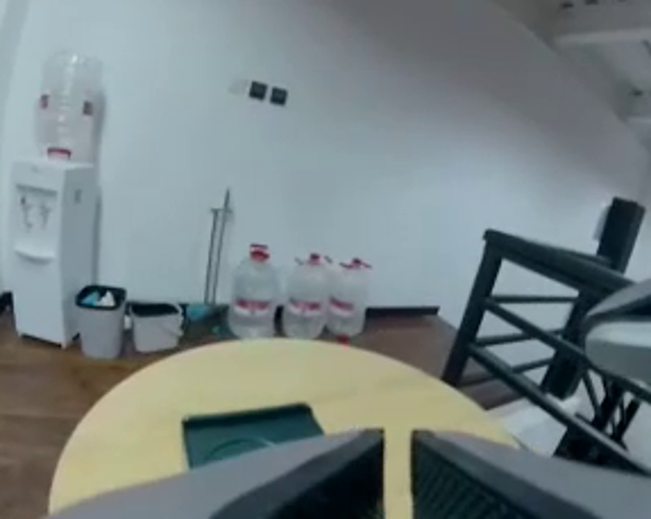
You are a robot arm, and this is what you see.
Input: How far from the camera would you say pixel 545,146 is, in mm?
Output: approx. 2512 millimeters
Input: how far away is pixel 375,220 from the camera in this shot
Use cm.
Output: approx. 215.3 centimeters
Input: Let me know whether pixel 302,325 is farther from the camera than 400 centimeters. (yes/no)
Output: no
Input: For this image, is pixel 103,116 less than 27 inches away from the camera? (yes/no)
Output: no
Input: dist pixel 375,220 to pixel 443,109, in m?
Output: approx. 0.878 meters
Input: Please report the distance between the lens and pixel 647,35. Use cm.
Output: approx. 145.3 centimeters
